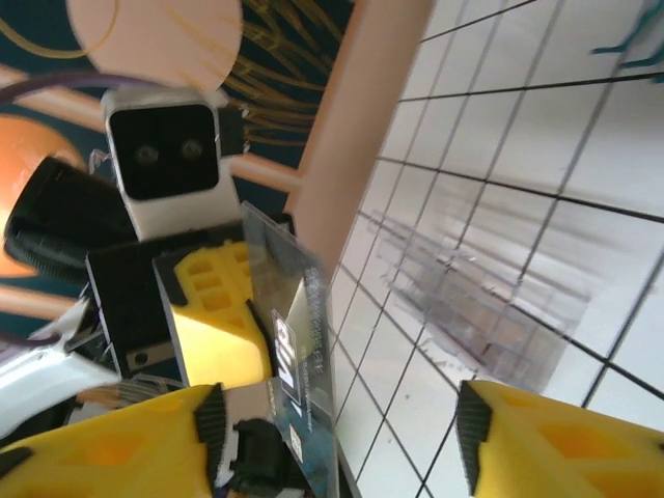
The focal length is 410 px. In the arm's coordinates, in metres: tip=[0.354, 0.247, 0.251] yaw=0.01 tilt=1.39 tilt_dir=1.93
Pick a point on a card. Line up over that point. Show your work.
Card: at (301, 342)
Where the gripper would land: right of the picture
Offset right in the picture ≈ -0.008 m
Offset up in the picture ≈ 0.018 m
Picture right, in the arm's axes = (cos(yaw), sin(yaw)) = (cos(0.01), sin(0.01)) = (1.000, 0.010)
Picture up, in the arm's axes = (-sin(yaw), cos(yaw)) = (-0.010, 1.000)
Move = offset right × picture right + offset up × picture up = -0.008 × (1.000, 0.010) + 0.018 × (-0.010, 1.000) = (-0.008, 0.018) m
New position = tip + move = (0.354, 0.247) + (-0.008, 0.018) = (0.346, 0.265) m
Distance to move = √((-0.008)² + 0.018²) = 0.01970 m
Already lined up (within 0.02 m)? 0.01970 < 0.02, so yes
